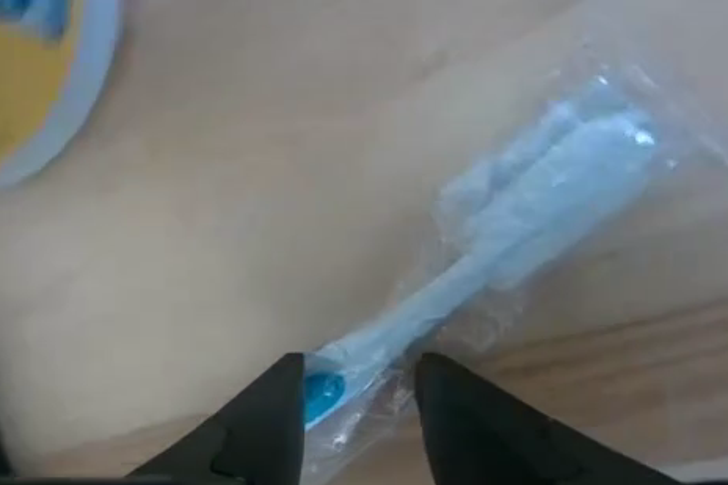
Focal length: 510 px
Please say if the toothbrush seen at (581, 182) is on the left or right of the tool.
Right

How far do you have to raise or lower the gripper, in its own frame, to point straight at the toothbrush seen at (581, 182) in cm?
4.3 cm up

In this picture, how far from the camera is the toothbrush seen at (581, 182) in cm?
Around 8.6 cm

